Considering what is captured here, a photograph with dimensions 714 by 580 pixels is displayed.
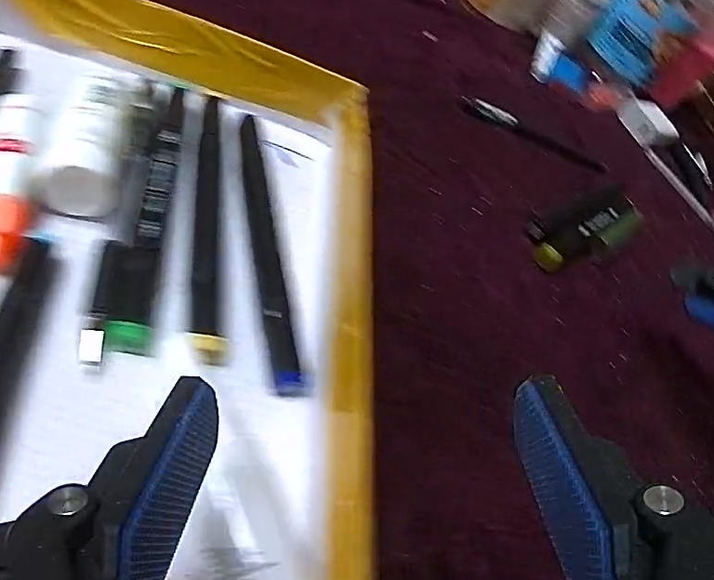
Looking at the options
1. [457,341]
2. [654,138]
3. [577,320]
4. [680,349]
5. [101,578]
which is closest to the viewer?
[101,578]

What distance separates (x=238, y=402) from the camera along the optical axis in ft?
0.65

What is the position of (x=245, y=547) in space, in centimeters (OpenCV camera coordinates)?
(-3.6, 8.4, 17.0)

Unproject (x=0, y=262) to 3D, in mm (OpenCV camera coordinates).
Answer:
(-127, -7, 176)

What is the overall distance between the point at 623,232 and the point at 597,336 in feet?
0.31

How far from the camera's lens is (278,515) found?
0.18 metres

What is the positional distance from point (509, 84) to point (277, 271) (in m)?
0.34

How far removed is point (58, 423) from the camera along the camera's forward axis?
0.540 feet

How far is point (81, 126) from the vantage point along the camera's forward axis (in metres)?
0.20

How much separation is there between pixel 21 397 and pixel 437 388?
0.17 m

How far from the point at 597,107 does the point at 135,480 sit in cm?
56.4

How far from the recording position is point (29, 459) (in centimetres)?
15.3

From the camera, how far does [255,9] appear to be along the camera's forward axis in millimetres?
361

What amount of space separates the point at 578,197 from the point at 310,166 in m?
0.20

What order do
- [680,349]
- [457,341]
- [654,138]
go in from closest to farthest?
[457,341] < [680,349] < [654,138]

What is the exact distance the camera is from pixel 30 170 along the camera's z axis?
7.33 inches

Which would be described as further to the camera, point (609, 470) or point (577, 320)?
point (577, 320)

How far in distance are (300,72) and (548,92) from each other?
0.31 metres

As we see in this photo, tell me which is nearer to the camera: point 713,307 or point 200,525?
point 200,525

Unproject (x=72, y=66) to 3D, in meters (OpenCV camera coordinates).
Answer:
(-0.146, -0.111, 0.250)

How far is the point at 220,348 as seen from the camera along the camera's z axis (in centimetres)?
19.6

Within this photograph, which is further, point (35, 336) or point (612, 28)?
point (612, 28)

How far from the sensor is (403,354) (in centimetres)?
25.4
